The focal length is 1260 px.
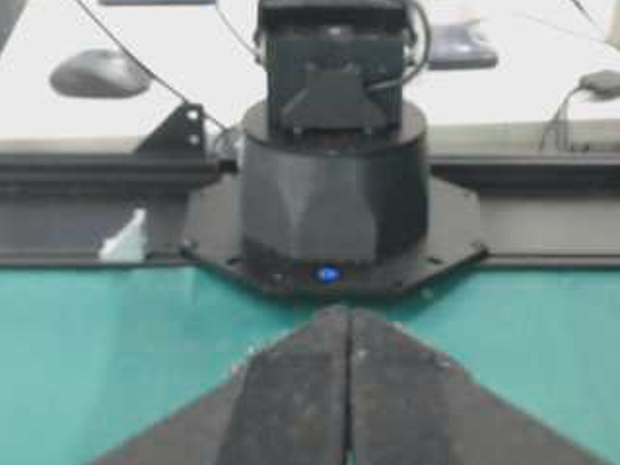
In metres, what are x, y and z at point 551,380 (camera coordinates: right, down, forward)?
(0.136, 0.083, 0.708)

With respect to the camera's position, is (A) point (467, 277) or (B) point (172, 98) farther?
(B) point (172, 98)

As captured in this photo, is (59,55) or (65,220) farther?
(59,55)

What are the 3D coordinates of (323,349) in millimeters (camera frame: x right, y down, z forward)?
(1, 13, 135)

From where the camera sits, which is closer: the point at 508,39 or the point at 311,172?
the point at 311,172

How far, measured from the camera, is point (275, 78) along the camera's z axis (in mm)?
760

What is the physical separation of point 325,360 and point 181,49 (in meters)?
1.17

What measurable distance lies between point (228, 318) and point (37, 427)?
0.484 feet

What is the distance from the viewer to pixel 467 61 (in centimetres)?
125.7

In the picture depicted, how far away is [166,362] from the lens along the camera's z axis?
72.4cm

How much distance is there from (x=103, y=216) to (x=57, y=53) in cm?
41.6

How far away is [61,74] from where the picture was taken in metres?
1.18

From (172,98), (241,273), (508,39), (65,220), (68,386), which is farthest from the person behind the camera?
(508,39)

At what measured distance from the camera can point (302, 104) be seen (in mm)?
763

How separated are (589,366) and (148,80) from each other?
587 millimetres

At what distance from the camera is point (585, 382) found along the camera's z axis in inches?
27.78

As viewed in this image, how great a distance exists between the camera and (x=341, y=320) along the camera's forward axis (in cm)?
14.5

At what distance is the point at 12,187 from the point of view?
94.8 cm

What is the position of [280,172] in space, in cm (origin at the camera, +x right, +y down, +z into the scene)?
(-1.8, -3.7, 77.5)

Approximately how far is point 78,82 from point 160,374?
523 mm

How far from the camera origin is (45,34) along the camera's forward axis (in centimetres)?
133.0

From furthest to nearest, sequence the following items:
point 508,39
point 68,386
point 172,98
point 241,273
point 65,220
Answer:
point 508,39, point 172,98, point 65,220, point 241,273, point 68,386

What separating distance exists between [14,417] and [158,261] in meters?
0.18
